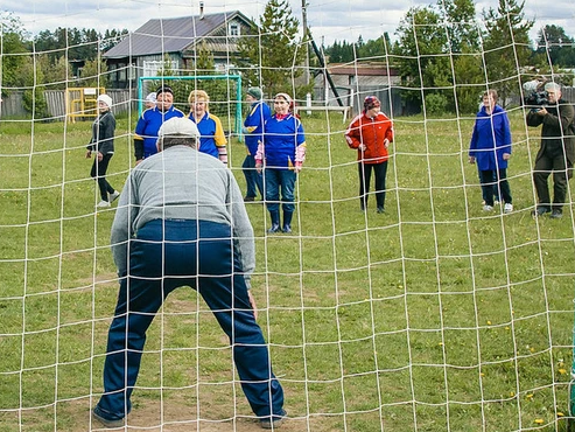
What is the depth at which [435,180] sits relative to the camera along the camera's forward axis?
51.1ft

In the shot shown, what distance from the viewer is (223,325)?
4617 millimetres

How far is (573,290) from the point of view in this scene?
26.1 ft

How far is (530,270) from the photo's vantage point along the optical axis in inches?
350

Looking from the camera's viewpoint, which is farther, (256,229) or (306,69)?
(256,229)

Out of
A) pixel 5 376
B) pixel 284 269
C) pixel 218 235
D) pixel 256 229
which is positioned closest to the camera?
pixel 218 235

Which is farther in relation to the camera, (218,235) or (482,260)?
(482,260)

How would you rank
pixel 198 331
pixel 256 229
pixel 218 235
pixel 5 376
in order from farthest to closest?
pixel 256 229, pixel 198 331, pixel 5 376, pixel 218 235

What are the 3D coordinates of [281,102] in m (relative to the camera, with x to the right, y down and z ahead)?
(-0.07, -1.33, 10.30)

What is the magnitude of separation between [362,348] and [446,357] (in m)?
0.61

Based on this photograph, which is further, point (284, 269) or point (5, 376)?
point (284, 269)

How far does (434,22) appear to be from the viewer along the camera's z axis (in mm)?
5022

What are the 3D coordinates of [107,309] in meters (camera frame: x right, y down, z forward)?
(-1.50, 0.79, 7.23)

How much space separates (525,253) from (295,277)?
2680 millimetres

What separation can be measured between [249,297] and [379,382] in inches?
52.6

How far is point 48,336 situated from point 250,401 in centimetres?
234

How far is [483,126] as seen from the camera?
11.9 meters

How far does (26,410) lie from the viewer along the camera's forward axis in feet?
16.2

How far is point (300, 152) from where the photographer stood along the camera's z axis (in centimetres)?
1039

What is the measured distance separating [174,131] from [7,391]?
1973 millimetres

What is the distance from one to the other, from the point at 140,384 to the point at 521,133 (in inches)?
463

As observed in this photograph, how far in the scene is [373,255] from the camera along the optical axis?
9.60m

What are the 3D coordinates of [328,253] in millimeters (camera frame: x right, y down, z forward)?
(434, 412, 9584)
